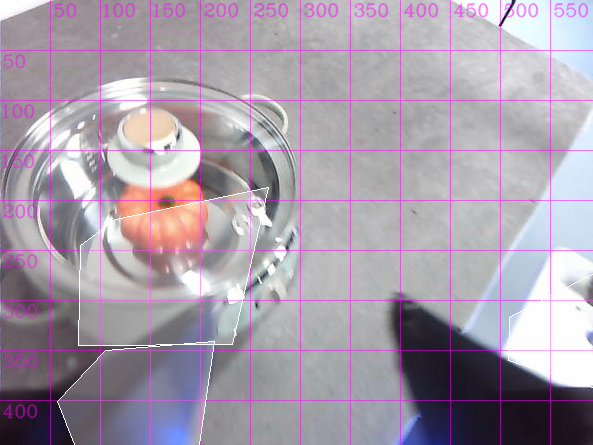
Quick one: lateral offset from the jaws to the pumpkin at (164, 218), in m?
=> left 0.126 m
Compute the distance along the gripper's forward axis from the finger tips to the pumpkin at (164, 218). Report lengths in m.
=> 0.244 m
